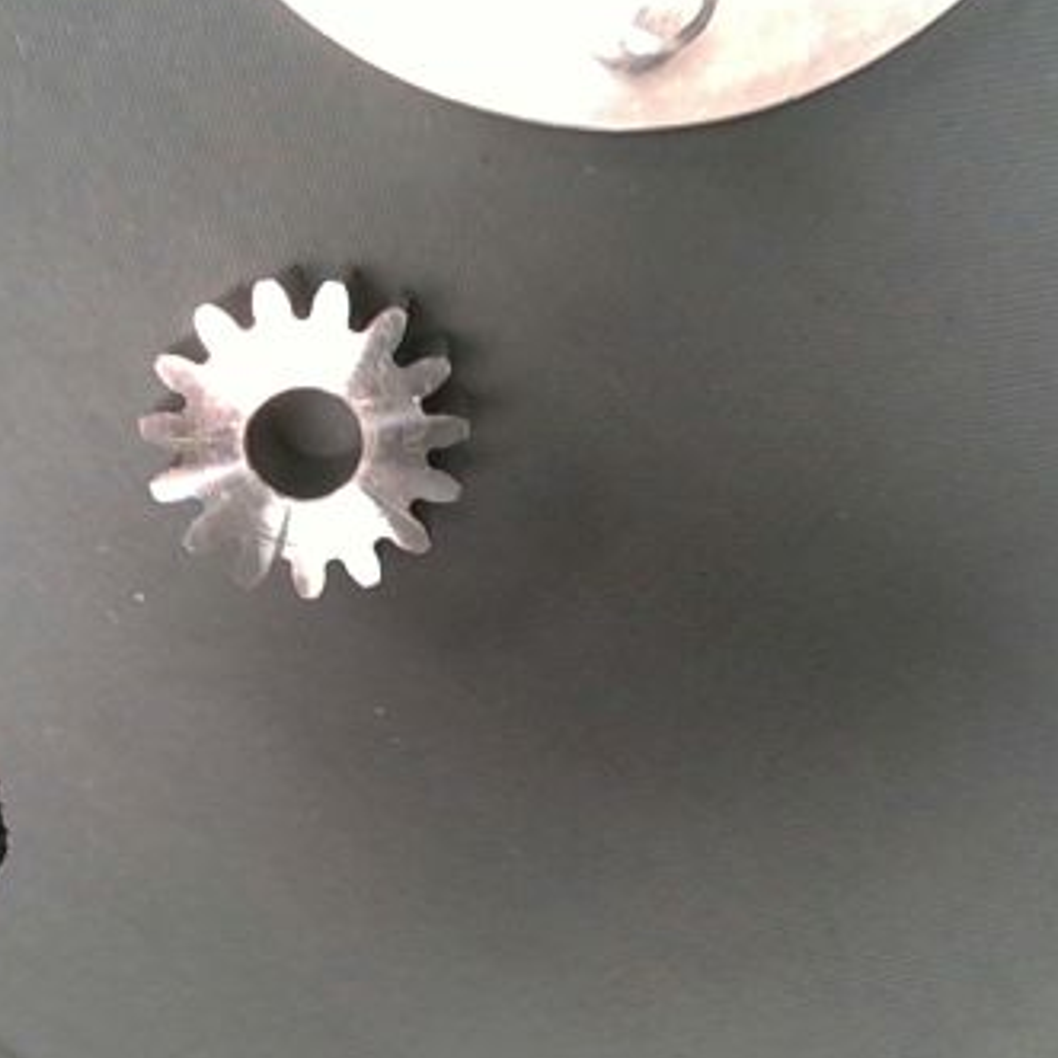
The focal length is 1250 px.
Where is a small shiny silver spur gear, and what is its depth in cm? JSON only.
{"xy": [302, 439], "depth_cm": 17.1}
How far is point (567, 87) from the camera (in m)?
0.163
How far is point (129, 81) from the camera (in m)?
0.168
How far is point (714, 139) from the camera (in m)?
0.172
